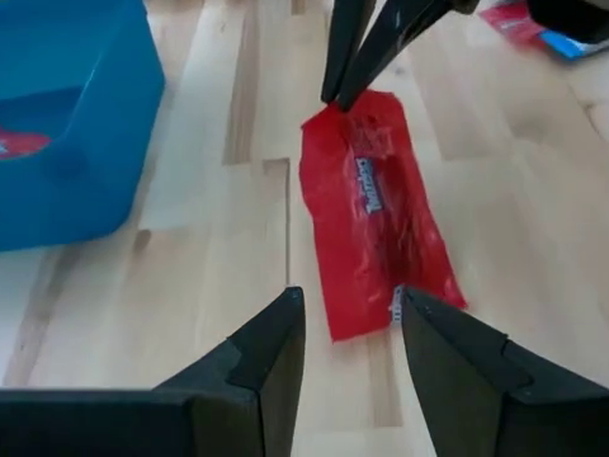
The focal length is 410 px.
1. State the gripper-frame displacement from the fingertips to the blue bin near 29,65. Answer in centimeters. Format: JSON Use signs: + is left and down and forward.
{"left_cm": 23.8, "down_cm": -7.0, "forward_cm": 25.0}
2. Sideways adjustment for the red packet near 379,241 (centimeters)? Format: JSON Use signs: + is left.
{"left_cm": -1.6}
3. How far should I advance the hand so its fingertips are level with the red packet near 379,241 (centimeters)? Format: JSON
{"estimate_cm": 6.3}
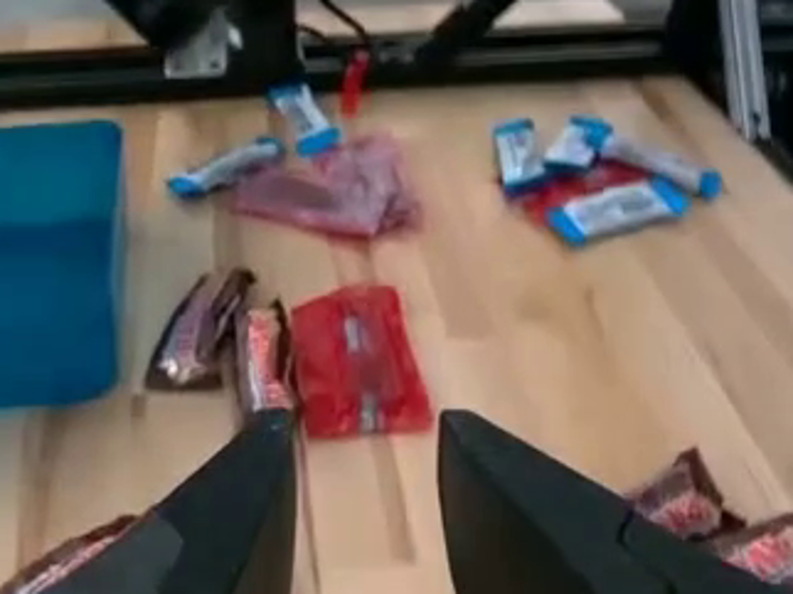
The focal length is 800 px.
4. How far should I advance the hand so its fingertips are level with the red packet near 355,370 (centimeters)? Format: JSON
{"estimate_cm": 28.4}
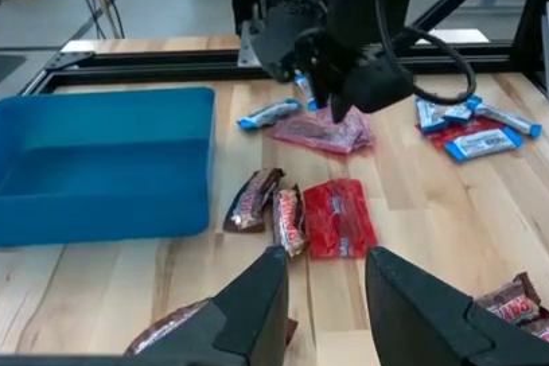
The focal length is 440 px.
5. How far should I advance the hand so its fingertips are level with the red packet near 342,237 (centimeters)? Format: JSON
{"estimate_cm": 27.1}
